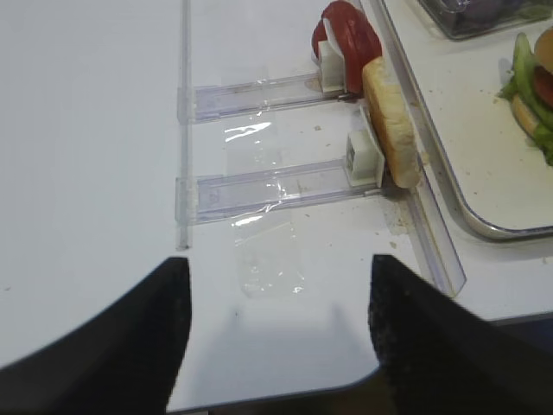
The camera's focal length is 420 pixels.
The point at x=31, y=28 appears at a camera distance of 54.2cm.
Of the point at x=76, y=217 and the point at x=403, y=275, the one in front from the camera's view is the point at x=403, y=275.
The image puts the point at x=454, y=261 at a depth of 31.8cm.
